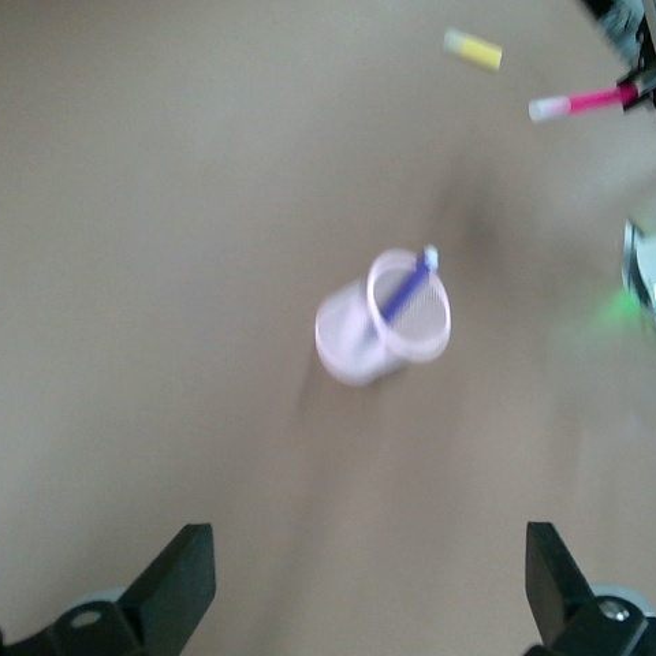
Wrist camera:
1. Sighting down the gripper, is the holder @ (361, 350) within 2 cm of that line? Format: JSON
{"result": false}
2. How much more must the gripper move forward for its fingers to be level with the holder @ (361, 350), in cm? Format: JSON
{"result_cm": 31.4}
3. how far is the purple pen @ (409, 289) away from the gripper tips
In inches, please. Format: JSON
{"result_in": 11.8}
